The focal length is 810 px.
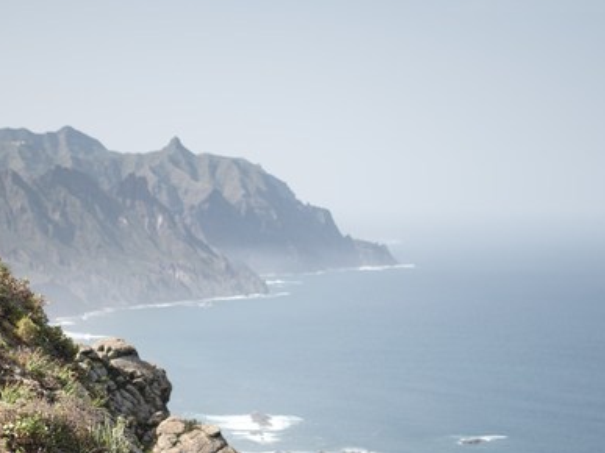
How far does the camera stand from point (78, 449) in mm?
16398

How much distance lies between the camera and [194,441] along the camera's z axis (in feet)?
79.4

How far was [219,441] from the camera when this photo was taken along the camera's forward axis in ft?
79.7

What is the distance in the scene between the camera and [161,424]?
2512 centimetres

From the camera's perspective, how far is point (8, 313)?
21448mm

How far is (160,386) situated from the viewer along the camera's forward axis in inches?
1042

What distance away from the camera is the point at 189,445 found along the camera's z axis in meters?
23.9

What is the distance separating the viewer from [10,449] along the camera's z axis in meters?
15.1

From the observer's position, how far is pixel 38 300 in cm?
2353
